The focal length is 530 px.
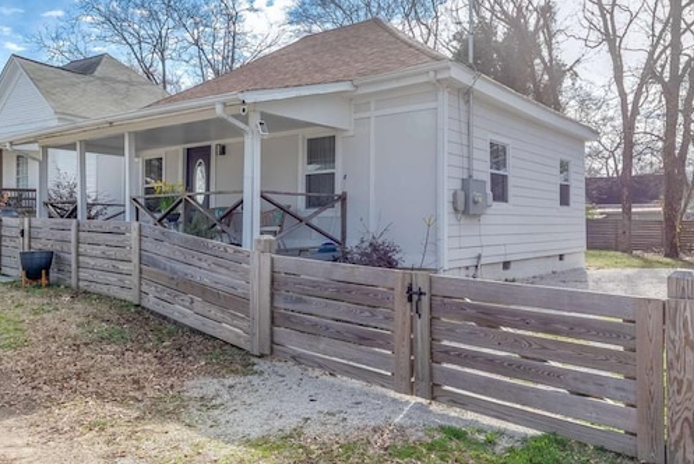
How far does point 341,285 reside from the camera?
14.2 ft

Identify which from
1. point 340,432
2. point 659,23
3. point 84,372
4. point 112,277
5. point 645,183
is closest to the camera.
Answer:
point 340,432

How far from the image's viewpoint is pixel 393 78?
25.5ft

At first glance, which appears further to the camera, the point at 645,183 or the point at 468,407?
the point at 645,183

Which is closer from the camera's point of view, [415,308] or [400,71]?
[415,308]

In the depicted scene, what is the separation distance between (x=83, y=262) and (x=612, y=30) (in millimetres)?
17680

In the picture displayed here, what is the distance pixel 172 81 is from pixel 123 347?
26.9 meters

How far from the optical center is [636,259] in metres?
14.9

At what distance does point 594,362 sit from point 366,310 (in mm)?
1715

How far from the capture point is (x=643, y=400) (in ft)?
9.38

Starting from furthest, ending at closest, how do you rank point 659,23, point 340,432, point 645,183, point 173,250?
point 645,183 → point 659,23 → point 173,250 → point 340,432

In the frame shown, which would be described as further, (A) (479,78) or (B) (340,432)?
(A) (479,78)

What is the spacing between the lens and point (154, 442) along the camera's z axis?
10.8 feet

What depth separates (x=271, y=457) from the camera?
10.0ft

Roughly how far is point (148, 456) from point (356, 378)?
1.68m

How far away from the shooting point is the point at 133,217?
9.89 metres

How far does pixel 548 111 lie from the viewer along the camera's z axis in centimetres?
1018

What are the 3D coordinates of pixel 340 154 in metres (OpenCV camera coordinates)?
(-0.11, -1.30, 8.80)

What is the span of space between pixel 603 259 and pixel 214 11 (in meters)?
22.6

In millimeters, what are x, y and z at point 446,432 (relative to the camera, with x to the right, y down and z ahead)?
(627, 1257, 3329)

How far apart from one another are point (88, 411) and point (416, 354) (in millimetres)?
2355

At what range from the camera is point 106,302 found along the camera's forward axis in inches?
276

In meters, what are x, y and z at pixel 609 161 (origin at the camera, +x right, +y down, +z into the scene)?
(14.54, -3.90, 28.37)
